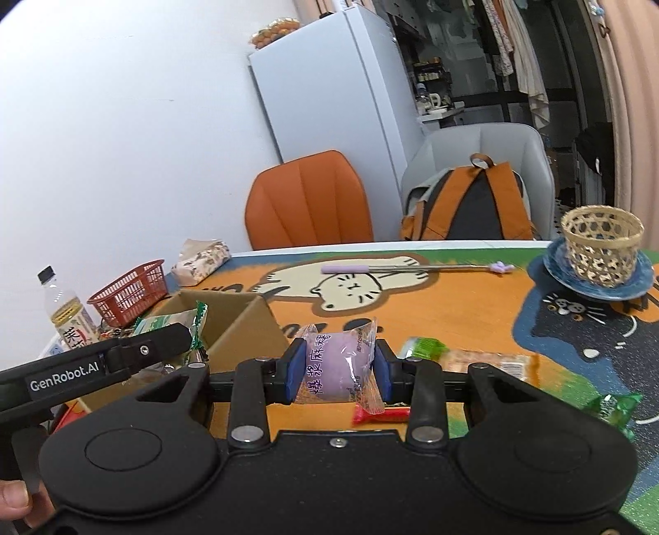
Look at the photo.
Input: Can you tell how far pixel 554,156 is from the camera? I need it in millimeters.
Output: 2080 millimeters.
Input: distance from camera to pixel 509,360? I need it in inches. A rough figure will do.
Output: 9 inches.
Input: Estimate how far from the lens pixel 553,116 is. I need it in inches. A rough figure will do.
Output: 84 inches.
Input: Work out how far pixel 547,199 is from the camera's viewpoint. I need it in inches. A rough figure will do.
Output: 23 inches.
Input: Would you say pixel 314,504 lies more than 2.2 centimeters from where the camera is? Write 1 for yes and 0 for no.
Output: 1
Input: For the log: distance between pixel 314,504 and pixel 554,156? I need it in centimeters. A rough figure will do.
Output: 298 centimeters.
